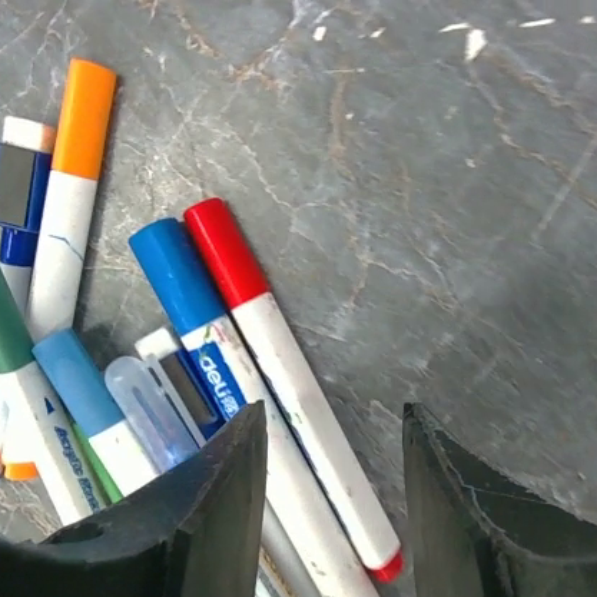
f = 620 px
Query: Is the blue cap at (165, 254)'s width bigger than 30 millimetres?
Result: no
